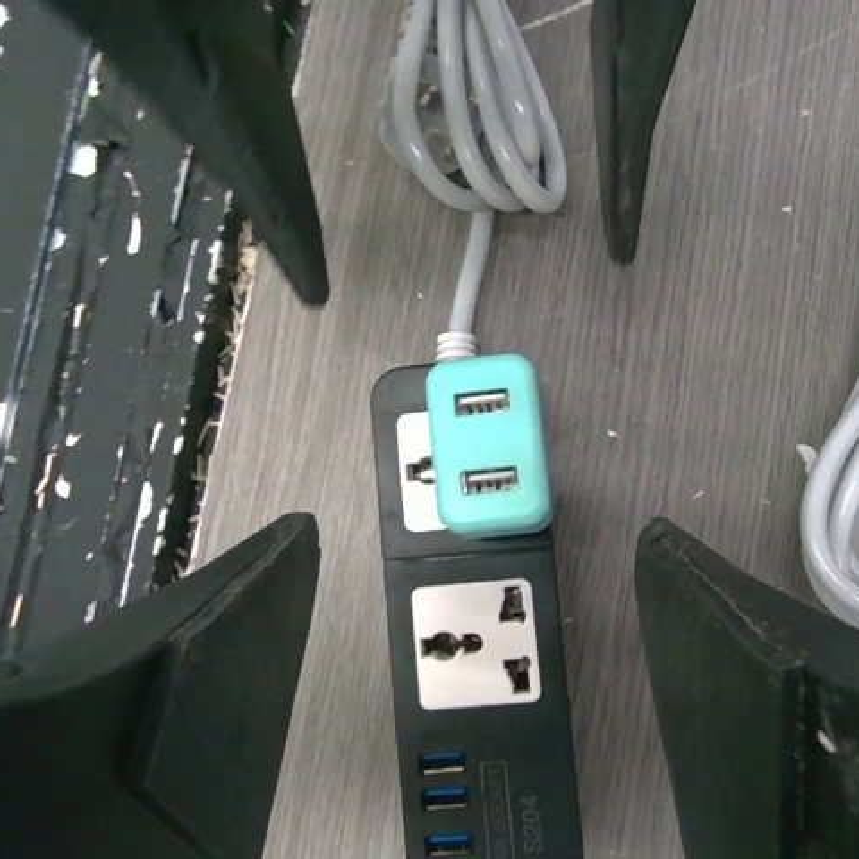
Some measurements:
- depth reading for the teal plug: 0.176 m.
- end effector lateral offset to the socket at (487, 675): 0.003 m right.
- the black power strip separation from fingertips: 0.071 m.
- the teal plug offset left or right: 0.002 m right.
